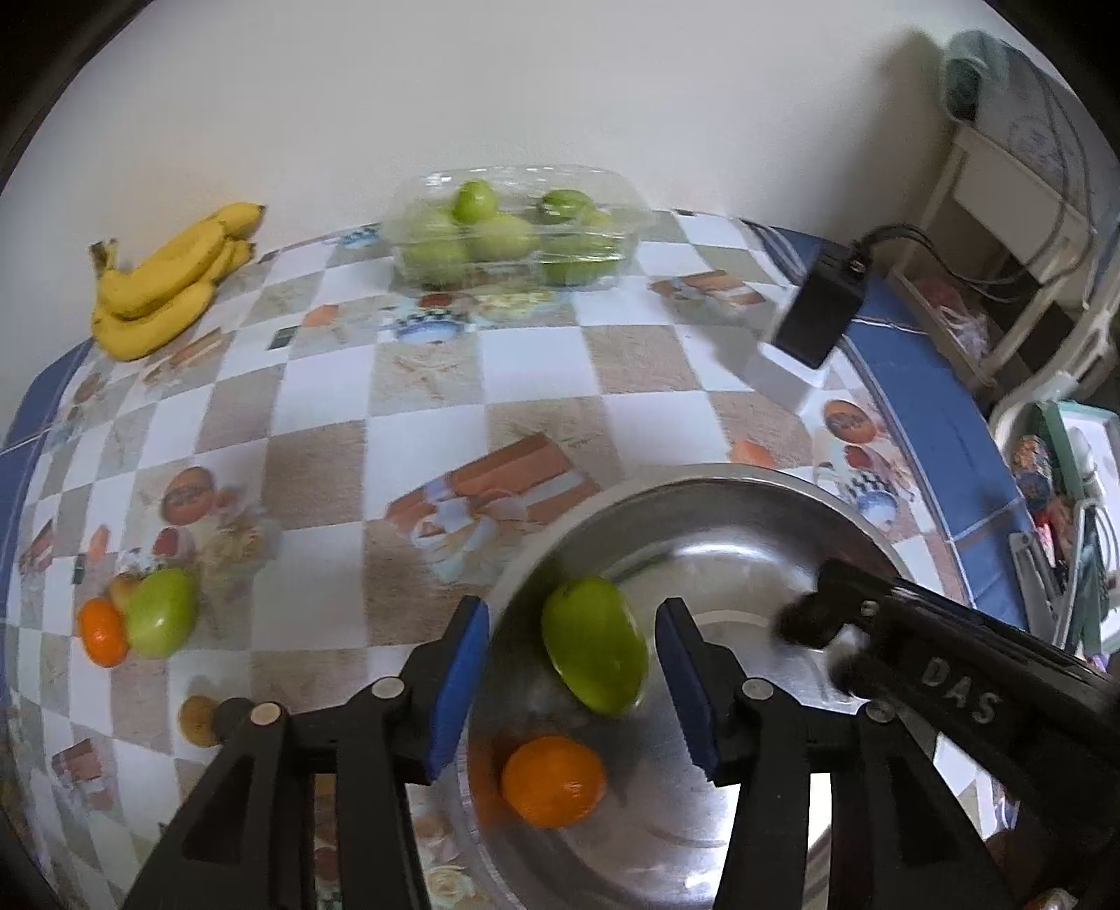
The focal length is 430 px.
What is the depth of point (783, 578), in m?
0.20
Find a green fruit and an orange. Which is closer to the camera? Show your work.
Green fruit: pixel (593, 652), depth: about 14.6 cm
Orange: pixel (552, 780), depth: about 12.4 cm
Depths: 12.4 < 14.6
Answer: orange
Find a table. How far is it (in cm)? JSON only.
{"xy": [435, 393], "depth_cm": 23.1}
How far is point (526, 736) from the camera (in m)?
0.15
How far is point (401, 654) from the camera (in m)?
0.17
